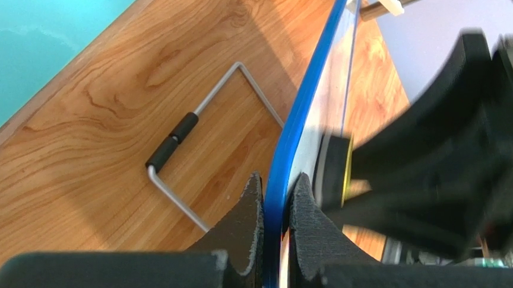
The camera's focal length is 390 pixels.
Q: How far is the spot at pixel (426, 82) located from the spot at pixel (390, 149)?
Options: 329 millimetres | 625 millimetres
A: 625 millimetres
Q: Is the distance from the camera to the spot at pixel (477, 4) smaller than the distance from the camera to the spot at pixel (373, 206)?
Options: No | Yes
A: No
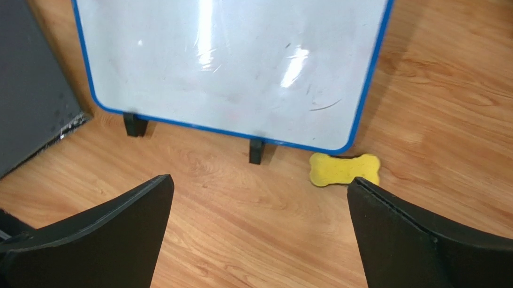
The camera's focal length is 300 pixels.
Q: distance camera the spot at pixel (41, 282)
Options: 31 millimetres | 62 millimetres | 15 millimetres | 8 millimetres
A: 62 millimetres
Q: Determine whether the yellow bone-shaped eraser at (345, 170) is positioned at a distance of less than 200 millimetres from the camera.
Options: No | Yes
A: No
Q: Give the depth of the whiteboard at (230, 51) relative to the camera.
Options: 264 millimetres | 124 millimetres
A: 264 millimetres
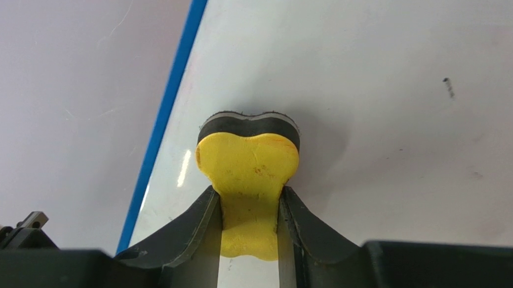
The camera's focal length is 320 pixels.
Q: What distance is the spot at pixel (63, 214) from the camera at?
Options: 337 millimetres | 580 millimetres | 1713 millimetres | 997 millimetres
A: 580 millimetres
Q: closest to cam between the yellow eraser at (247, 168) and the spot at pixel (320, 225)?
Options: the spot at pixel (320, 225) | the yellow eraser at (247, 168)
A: the spot at pixel (320, 225)
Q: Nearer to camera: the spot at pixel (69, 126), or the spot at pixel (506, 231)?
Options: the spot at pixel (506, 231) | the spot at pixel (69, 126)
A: the spot at pixel (506, 231)
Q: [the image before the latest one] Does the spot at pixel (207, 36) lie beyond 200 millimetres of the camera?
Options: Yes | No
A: Yes
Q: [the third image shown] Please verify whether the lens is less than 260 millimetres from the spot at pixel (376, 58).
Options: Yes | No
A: Yes
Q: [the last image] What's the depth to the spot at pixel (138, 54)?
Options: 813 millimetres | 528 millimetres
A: 528 millimetres
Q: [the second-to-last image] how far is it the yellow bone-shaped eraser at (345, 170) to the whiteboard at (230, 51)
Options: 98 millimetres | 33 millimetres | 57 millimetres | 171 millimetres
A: 171 millimetres
